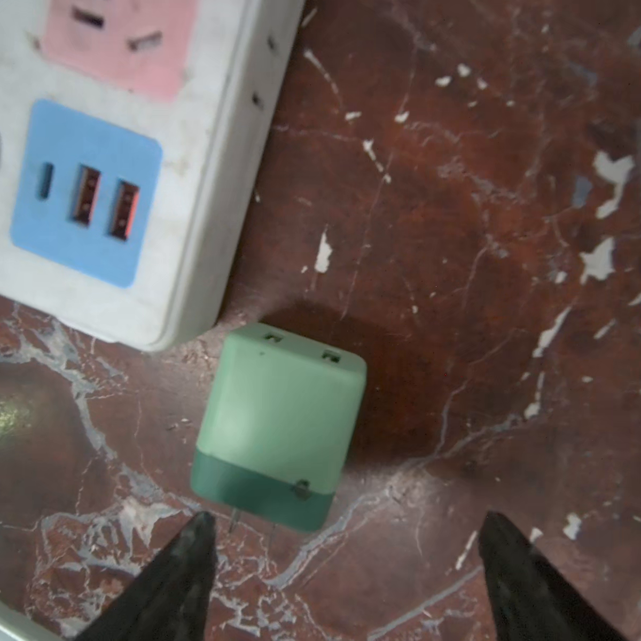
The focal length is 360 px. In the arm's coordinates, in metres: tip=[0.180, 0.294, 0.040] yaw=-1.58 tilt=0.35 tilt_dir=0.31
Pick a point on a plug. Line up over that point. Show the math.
Plug: at (282, 428)
Spot straight below the gripper: (349, 466)
Error right in the image ~ -0.015 m
Error up in the image ~ 0.023 m
Image right, in the arm's axes = (cos(yaw), sin(yaw)) = (cos(-1.58), sin(-1.58)) = (-0.009, -1.000)
Image up, in the arm's axes = (-sin(yaw), cos(yaw)) = (1.000, -0.009)
Move = error right * image right + error up * image up = -0.015 * (-0.009, -1.000) + 0.023 * (1.000, -0.009) = (0.023, 0.015) m
New position = tip + move = (0.180, 0.294) + (0.023, 0.015) = (0.203, 0.309) m
Length of the move = sqrt(0.023**2 + 0.015**2) = 0.027 m
Lined up already (within 0.02 m)? 0.027 >= 0.02, so no
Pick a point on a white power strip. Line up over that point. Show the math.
White power strip: at (66, 166)
Spot straight below the gripper: (349, 466)
Error right in the image ~ -0.065 m
Error up in the image ~ 0.086 m
Image right, in the arm's axes = (cos(yaw), sin(yaw)) = (cos(-1.58), sin(-1.58)) = (-0.009, -1.000)
Image up, in the arm's axes = (-sin(yaw), cos(yaw)) = (1.000, -0.009)
Move = error right * image right + error up * image up = -0.065 * (-0.009, -1.000) + 0.086 * (1.000, -0.009) = (0.087, 0.064) m
New position = tip + move = (0.180, 0.294) + (0.087, 0.064) = (0.267, 0.358) m
Length of the move = sqrt(0.087**2 + 0.064**2) = 0.108 m
Lined up already (within 0.02 m)? 0.108 >= 0.02, so no
